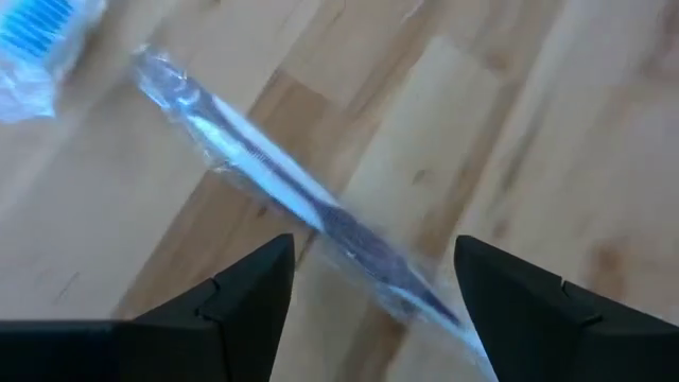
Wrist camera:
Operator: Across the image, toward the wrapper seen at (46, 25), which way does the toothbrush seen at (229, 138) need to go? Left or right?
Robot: Left.
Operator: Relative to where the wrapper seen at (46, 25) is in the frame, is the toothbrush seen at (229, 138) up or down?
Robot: Down.
